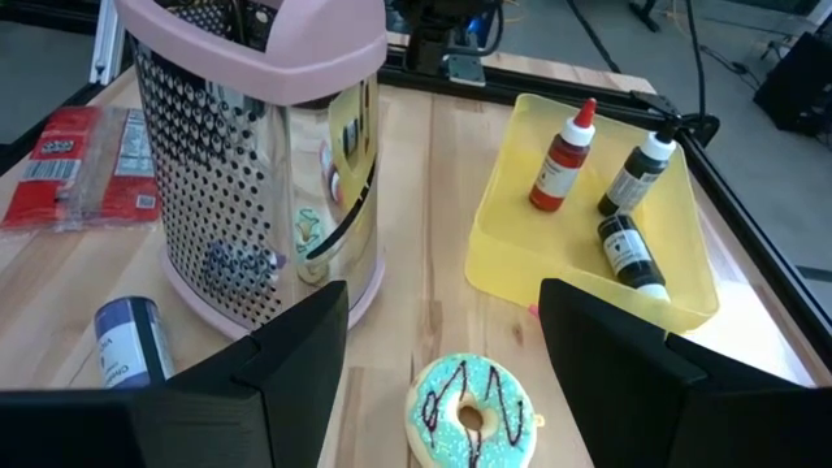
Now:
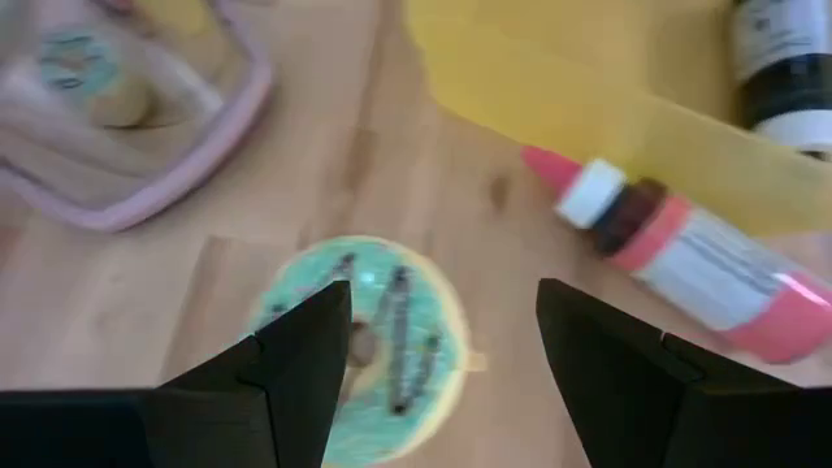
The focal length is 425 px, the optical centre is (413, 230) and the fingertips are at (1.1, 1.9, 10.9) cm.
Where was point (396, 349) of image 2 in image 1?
[502, 410]
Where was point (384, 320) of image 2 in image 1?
[488, 396]
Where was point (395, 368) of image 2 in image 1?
[505, 420]
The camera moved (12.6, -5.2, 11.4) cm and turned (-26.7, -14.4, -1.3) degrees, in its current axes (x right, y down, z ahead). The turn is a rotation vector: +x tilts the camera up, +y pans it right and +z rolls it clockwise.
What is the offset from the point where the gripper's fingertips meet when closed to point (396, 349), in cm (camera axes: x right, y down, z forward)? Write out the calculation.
Same point in image 1: (502, 410)
Lens distortion: small
Without the rotation = (502, 410) rotated by (26.7, 14.4, 1.3) degrees = (609, 210)
Shift in x = 609 - 396 = 213 px
Pixels from centre = 609 - 413 = 196 px
Depth = (focal length * move right - pixels from centre * move ahead) / shift = (425 * 12.6 - 196 * 11.4) / 213 = (5355 - 2234.4) / 213 = 3120.6 / 213 = 14.7 cm
Right of the camera = (x - centre x) * depth / focal length = (396 - 413) * 14.7 / 425 = -0.6 cm
Down from the camera = (y - centre y) * depth / focal length = (349 - 230) * 14.7 / 425 = 4.1 cm
Offset = (right, down, depth) - fingertips = (-0.6, 4.1, 14.7) - (1.1, 1.9, 10.9) = (-1.7, 2.2, 3.8) cm
Between the fingers? no
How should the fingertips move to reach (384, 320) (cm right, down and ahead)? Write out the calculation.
Same point in image 1: (488, 396)
Lens distortion: small
Without the rotation = (488, 396) rotated by (26.7, 14.4, 1.3) degrees = (596, 196)
Shift in x = 596 - 384 = 212 px
Pixels from centre = 596 - 413 = 183 px
Depth = (focal length * move right - pixels from centre * move ahead) / shift = (425 * 12.6 - 183 * 11.4) / 212 = (5355 - 2086.2) / 212 = 3268.8 / 212 = 15.4 cm
Right of the camera = (x - centre x) * depth / focal length = (384 - 413) * 15.4 / 425 = -1.1 cm
Down from the camera = (y - centre y) * depth / focal length = (320 - 230) * 15.4 / 425 = 3.3 cm
Offset = (right, down, depth) - fingertips = (-1.1, 3.3, 15.4) - (1.1, 1.9, 10.9) = (-2.2, 1.4, 4.5) cm
Between the fingers? no
